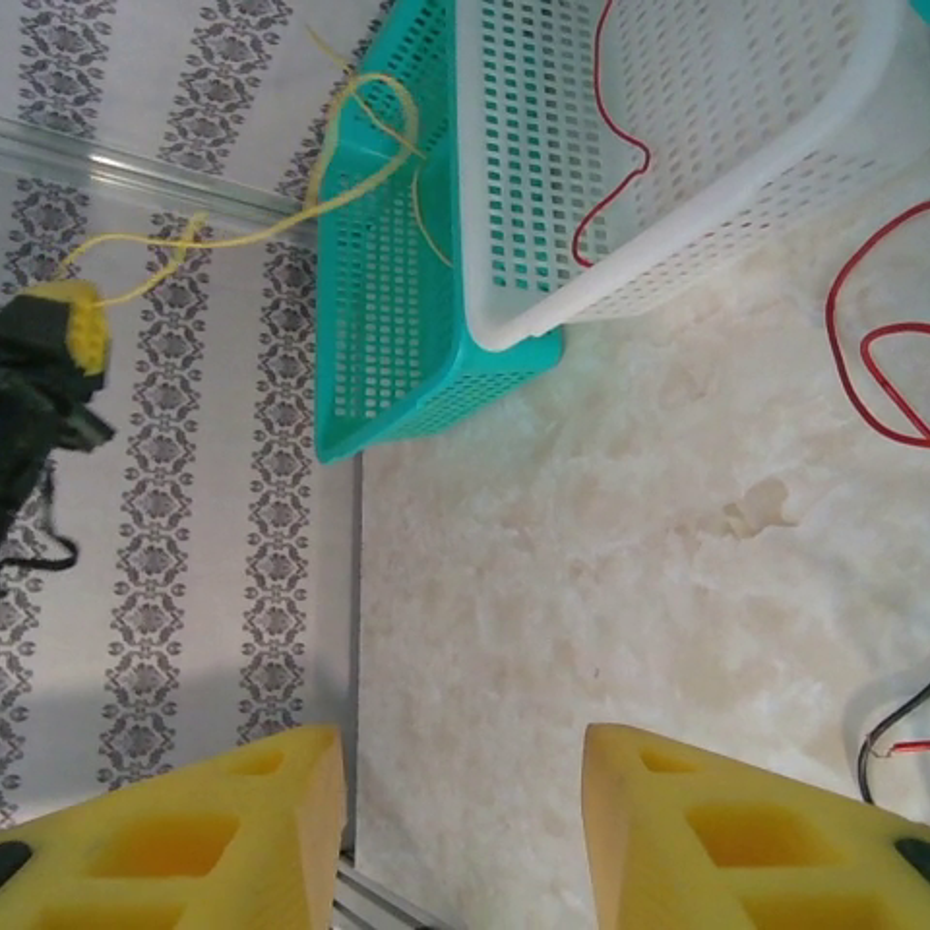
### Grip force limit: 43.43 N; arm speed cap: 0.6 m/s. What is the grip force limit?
43.43 N

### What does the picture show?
A gripper's view of a pale mottled surface with plastic baskets, some red wire and yellow cord, beside a patterned wall where another dark and yellow device is visible.

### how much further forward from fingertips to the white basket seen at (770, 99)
Around 0.373 metres

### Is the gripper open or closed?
The gripper is open.

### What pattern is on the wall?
Dark ornate floral stripes

